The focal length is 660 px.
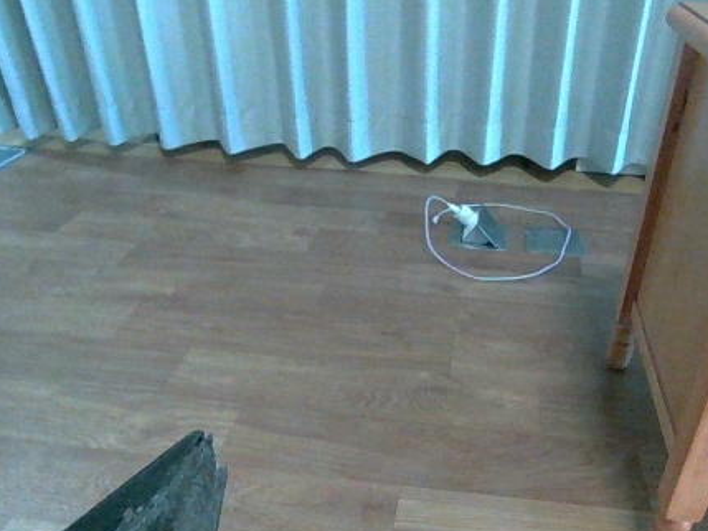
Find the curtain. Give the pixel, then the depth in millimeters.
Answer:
[355, 20], 1530 millimeters

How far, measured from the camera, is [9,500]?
0.802 meters

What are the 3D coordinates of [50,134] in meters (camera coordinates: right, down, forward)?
(-0.820, -0.352, 1.913)

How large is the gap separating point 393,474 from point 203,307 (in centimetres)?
49.7

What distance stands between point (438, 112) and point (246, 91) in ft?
1.561

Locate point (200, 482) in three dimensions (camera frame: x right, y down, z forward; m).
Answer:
(-0.021, 0.030, 0.090)

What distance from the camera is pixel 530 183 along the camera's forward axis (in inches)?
64.39

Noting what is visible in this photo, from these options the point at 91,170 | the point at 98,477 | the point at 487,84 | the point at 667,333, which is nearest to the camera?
the point at 667,333

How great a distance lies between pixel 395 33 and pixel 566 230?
601mm

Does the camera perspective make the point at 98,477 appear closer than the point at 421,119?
Yes

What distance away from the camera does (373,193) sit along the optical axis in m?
1.584

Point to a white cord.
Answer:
[469, 233]

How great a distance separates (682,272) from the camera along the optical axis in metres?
0.673

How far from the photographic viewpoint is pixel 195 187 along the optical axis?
1.624 m

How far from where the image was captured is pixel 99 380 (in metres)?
0.997

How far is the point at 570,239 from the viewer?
4.504ft

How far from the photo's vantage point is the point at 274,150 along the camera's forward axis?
1.807 metres

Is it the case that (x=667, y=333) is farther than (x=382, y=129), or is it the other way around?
(x=382, y=129)

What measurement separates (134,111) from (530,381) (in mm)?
1304
